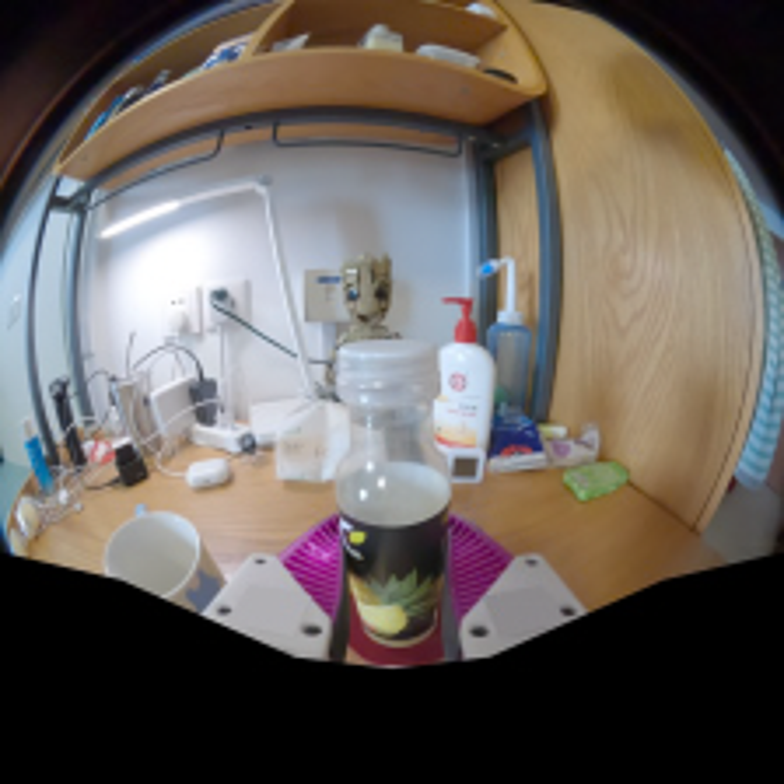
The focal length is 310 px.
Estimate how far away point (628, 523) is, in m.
0.224
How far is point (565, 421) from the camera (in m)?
0.409
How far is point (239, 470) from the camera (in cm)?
35.0
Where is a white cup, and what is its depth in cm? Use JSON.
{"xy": [162, 554], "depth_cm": 14.3}
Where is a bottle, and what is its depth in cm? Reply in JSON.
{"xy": [393, 488], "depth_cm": 9.7}
